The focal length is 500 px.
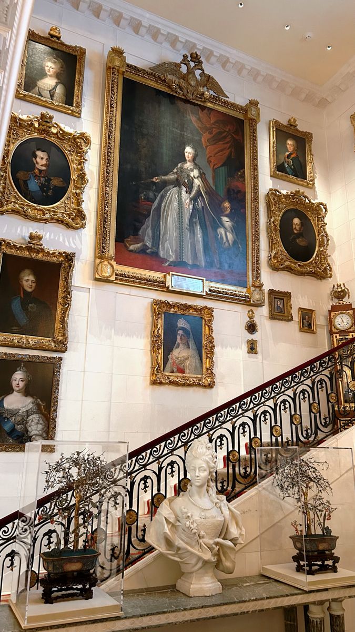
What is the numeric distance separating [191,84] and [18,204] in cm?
523

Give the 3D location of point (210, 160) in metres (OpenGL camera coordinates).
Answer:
(0.76, 3.55, -11.44)

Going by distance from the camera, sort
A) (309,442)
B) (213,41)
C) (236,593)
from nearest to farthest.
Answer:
(236,593), (309,442), (213,41)

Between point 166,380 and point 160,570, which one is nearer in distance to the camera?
point 160,570

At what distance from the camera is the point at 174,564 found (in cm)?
584

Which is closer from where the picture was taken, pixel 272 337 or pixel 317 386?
pixel 317 386

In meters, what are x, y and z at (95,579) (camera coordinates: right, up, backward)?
(-0.80, -2.59, -4.93)

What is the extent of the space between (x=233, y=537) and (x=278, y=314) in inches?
245

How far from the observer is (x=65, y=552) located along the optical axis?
486cm

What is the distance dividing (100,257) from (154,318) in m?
1.56

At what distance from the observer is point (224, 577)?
6.05 meters

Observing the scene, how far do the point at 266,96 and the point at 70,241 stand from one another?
272 inches

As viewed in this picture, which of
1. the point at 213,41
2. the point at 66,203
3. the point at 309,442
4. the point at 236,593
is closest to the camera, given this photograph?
the point at 236,593

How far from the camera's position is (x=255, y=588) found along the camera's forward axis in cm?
566

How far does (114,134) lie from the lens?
1016 cm

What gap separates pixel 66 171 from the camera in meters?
9.55

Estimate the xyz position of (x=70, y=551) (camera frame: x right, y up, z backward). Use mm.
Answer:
(-1048, -2295, -4887)

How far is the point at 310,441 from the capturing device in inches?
314

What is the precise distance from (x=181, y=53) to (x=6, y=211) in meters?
6.06

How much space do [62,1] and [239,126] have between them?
15.1ft

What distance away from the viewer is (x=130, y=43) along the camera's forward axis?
1102 centimetres

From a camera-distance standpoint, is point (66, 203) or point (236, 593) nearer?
point (236, 593)

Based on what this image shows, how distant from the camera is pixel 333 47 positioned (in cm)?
1209
